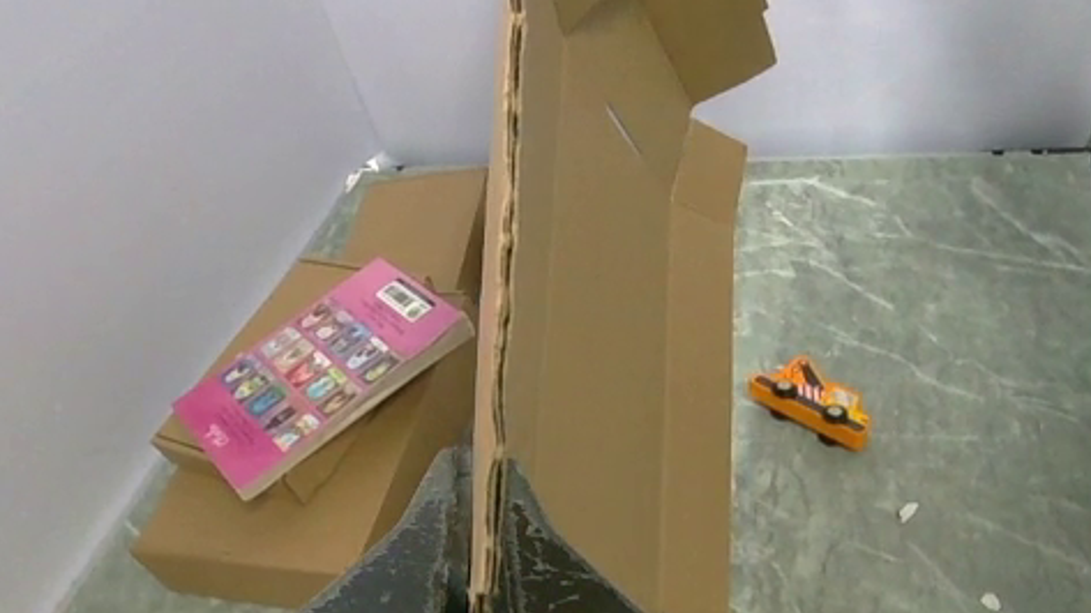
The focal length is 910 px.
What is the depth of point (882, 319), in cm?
67.1
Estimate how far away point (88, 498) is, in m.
0.749
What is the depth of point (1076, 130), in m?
0.775
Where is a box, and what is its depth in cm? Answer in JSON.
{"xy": [635, 24], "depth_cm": 51.0}
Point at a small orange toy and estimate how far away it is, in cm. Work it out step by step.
Pixel: (794, 392)
Edge pixels: (771, 373), (865, 440)
Size in pixels = √((865 − 771)² + (440 − 373)²) = 115 px
Physical size ≈ 7.9 cm
Distance = focal length × physical size ÷ size in pixels = 910 × 7.9 ÷ 115 = 62.5 cm
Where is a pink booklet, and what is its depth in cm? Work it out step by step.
Pixel: (379, 330)
Edge pixels: (208, 454), (429, 290)
Size in pixels = √((429 − 208)² + (454 − 290)²) = 275 px
Physical size ≈ 19.6 cm
Distance = focal length × physical size ÷ size in pixels = 910 × 19.6 ÷ 275 = 64.9 cm
